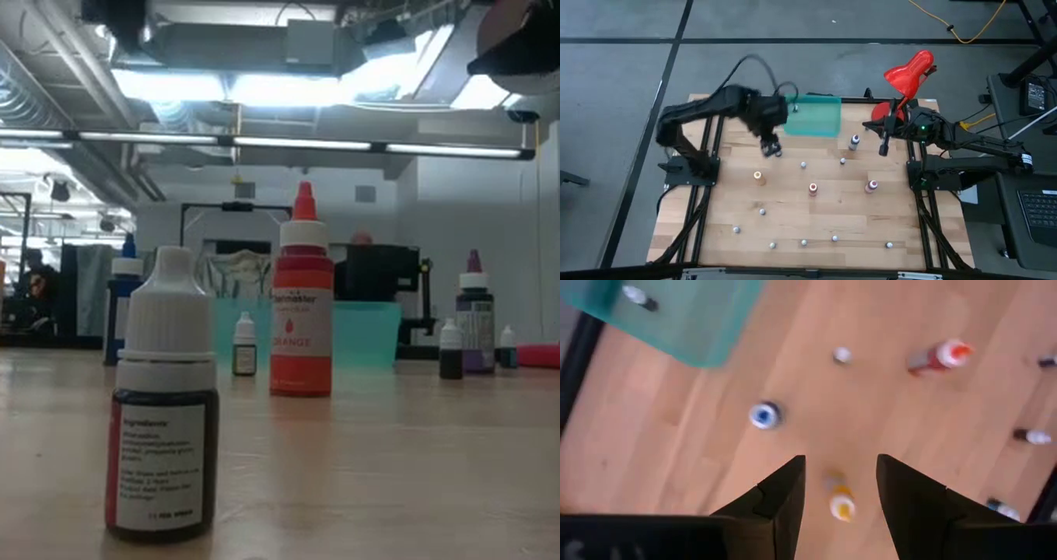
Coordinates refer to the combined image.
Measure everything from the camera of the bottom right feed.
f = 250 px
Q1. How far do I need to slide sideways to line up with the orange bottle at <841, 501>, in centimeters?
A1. right: 2.6 centimeters

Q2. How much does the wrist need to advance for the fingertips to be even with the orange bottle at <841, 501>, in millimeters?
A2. 151 millimeters

